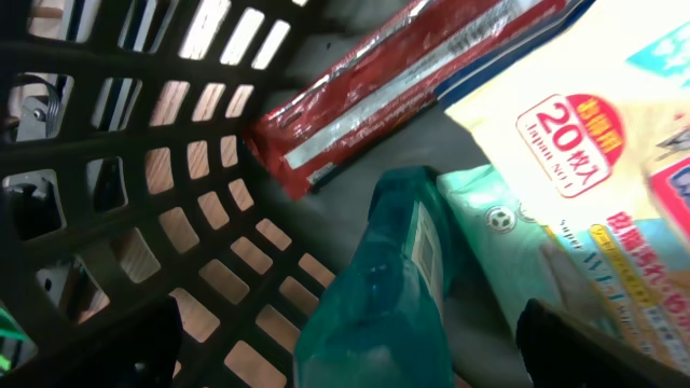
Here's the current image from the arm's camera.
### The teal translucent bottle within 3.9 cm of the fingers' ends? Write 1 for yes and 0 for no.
1

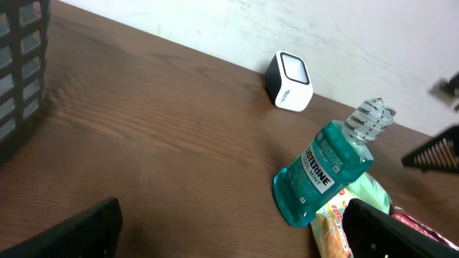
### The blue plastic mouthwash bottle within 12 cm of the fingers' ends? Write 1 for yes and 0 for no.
0

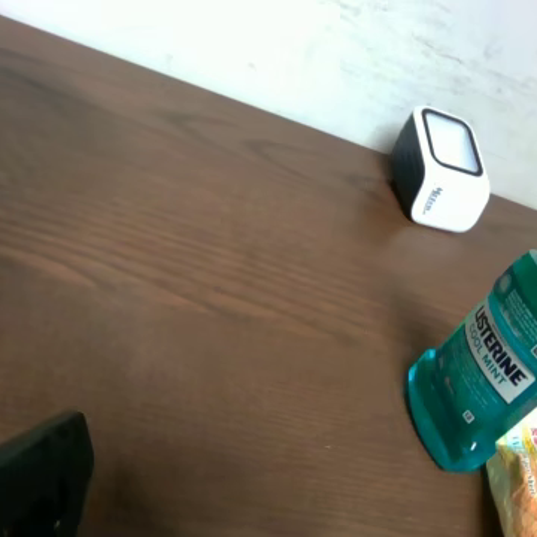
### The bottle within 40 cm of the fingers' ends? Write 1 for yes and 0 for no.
1

